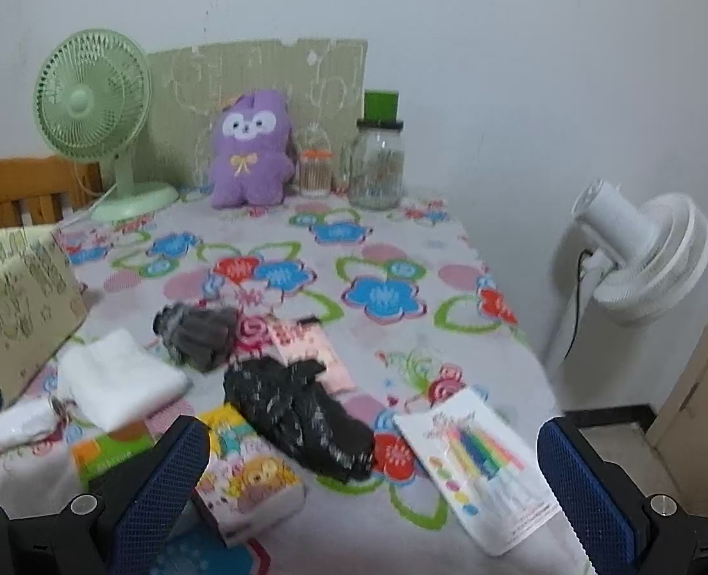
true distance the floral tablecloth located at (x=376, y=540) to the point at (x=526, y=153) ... 28.4 inches
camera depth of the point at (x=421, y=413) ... 9.7 inches
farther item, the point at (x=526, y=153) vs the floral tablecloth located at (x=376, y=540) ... the point at (x=526, y=153)
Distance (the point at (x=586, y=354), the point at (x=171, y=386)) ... 40.3 inches
